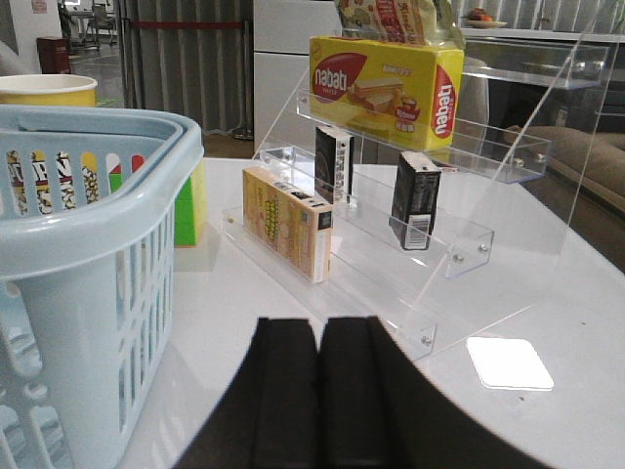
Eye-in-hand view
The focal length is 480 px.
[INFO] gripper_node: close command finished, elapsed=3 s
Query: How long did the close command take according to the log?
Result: 3 s
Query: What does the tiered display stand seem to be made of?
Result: It seems to be made of clear plastic, such as acrylic.
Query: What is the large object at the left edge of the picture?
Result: It is a pale blue basket with holes in its sides.
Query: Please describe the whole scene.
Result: A white tabletop holds a clear tiered stand with several small packaged items on it, and a pale blue basket stands to the left. Dark gripper fingers reach in from the bottom of the view. Behind the table are a dark curtain, a white cabinet and a counter.
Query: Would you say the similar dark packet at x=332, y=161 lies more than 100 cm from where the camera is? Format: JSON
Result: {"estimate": false}
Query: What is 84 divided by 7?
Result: 84 divided by 7 is 12.
